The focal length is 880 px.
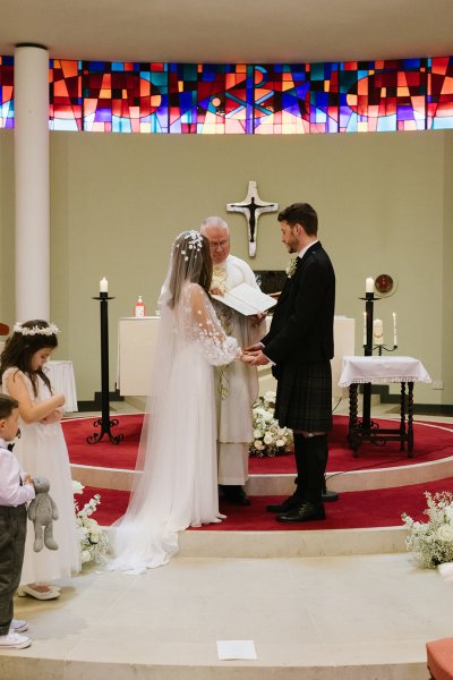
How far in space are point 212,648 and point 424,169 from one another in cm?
881

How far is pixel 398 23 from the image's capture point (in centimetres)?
1020

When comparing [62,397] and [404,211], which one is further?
[404,211]

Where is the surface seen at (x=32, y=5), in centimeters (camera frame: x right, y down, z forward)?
(-212, -365, 964)

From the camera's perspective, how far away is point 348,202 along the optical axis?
1154 centimetres

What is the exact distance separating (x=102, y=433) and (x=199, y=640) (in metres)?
3.99

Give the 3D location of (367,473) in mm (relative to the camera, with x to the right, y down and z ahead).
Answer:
(982, 927, 6148)

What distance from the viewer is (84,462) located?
21.5 feet

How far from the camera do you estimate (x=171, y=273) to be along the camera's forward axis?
5250 mm

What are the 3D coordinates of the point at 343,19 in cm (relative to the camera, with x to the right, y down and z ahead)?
(134, -365, 1006)

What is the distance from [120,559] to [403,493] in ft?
7.03

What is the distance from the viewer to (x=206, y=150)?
11.6 meters

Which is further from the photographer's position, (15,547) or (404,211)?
(404,211)

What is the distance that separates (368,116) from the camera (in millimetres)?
11758

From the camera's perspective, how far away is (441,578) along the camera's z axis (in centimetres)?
470

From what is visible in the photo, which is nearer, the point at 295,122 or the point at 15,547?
the point at 15,547

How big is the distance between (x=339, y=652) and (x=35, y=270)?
801cm

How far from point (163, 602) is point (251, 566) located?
0.74 metres

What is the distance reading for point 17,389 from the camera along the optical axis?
13.6ft

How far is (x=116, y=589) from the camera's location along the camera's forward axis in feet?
14.8

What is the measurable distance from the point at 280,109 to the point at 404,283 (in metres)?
2.87
